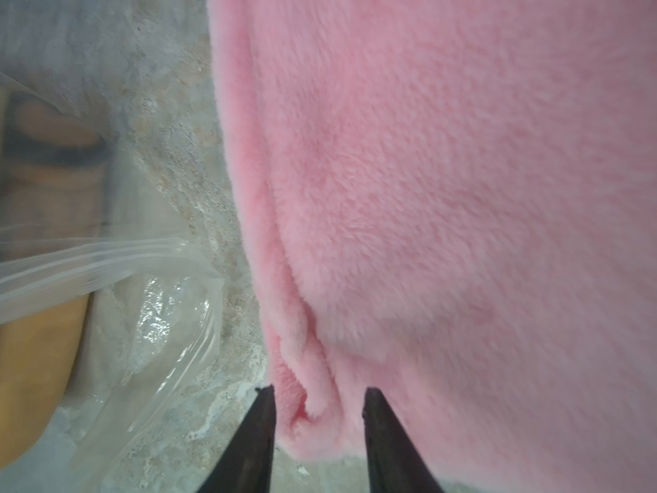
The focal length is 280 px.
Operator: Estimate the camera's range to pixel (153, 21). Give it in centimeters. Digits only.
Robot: 20.8
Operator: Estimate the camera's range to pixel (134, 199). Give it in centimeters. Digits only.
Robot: 23.2
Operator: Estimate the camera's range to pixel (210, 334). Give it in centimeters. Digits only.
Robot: 21.9
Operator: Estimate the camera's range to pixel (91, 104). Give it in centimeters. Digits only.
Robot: 24.0
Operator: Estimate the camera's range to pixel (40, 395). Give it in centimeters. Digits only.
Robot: 24.9
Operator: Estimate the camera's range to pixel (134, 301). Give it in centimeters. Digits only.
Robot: 24.4
